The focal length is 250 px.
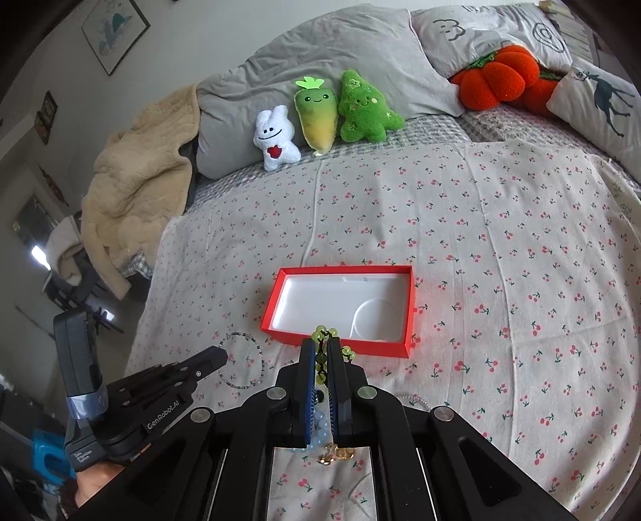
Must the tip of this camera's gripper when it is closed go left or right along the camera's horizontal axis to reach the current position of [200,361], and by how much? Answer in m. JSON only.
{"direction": "left", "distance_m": 0.108}

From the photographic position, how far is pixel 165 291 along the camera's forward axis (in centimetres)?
59.0

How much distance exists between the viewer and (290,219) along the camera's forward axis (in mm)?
469

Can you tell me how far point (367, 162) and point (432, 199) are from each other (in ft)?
0.500

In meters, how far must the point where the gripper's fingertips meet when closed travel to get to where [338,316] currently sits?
0.165

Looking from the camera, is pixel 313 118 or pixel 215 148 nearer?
pixel 313 118

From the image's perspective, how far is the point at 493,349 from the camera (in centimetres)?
22.1

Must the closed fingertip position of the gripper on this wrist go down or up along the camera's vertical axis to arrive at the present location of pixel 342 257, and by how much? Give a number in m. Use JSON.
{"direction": "up", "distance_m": 0.073}

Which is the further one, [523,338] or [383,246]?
[383,246]

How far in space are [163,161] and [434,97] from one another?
2.926 ft

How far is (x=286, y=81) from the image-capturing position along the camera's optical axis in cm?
56.5

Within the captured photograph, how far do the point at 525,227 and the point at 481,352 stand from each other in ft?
0.713

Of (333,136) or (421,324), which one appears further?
(333,136)

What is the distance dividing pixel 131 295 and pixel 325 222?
124.2cm

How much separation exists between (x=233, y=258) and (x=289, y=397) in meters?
0.449

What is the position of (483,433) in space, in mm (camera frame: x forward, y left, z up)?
(175, -164, -153)

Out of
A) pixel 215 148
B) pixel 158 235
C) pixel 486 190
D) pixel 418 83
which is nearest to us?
pixel 486 190

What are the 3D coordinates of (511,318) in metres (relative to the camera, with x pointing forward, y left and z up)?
(0.229, -0.225, -0.043)

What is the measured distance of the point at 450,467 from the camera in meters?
0.044

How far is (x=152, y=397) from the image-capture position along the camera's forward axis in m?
0.133

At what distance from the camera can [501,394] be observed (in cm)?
18.9

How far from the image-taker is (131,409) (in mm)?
113

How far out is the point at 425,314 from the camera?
0.932ft

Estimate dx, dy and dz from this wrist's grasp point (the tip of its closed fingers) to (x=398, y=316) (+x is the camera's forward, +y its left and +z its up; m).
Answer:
(0.131, -0.082, -0.001)

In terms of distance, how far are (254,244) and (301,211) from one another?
116 mm

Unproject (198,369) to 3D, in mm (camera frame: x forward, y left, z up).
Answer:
(185, 106, -75)

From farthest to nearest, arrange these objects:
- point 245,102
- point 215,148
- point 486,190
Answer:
point 215,148
point 245,102
point 486,190
